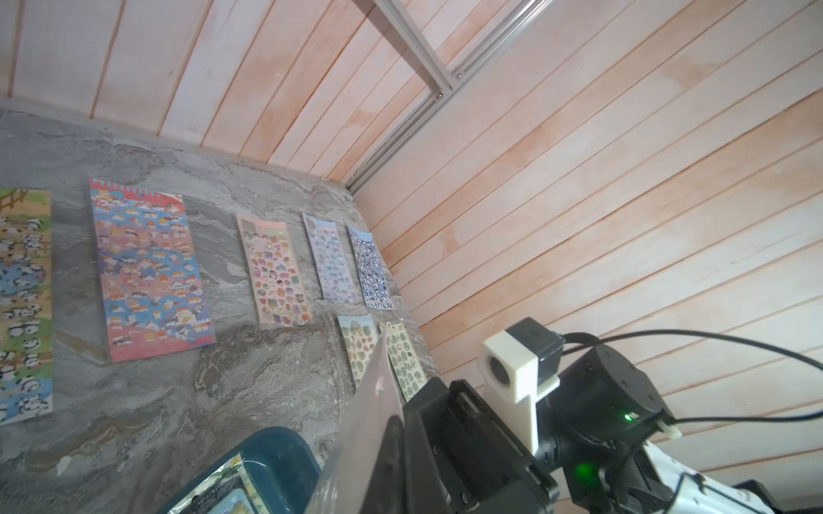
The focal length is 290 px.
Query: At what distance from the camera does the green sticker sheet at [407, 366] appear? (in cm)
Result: Approximately 63.2 centimeters
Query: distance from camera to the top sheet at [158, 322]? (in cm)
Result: Approximately 32.9 centimeters
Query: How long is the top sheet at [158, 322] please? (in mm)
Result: Approximately 213 millimeters
